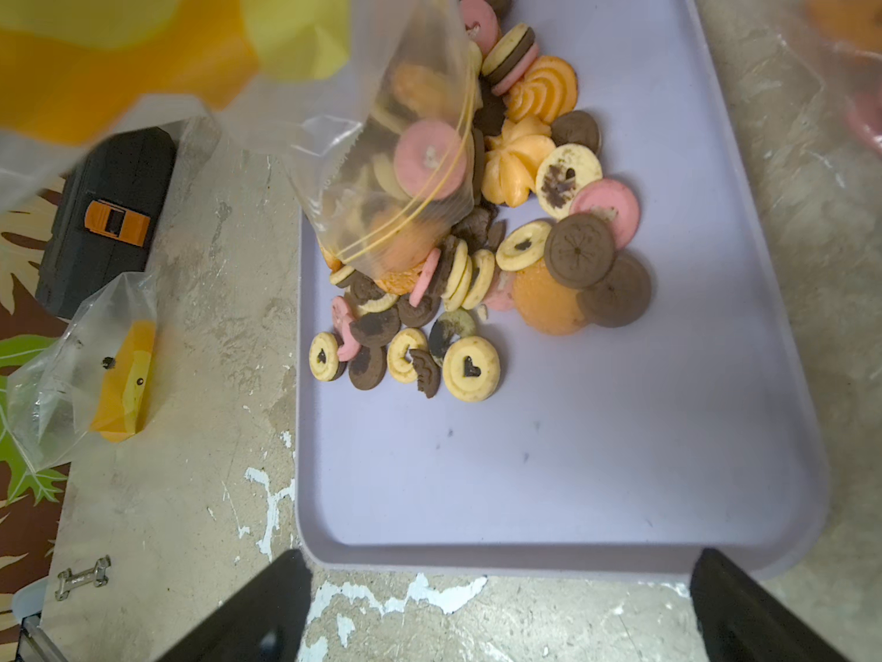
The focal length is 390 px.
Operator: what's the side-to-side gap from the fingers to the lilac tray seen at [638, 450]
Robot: right: 5.5 centimetres
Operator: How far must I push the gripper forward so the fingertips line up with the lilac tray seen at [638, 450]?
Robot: 6.2 centimetres
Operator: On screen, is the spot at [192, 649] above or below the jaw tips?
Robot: below
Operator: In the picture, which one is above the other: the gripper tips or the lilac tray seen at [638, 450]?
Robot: the lilac tray seen at [638, 450]
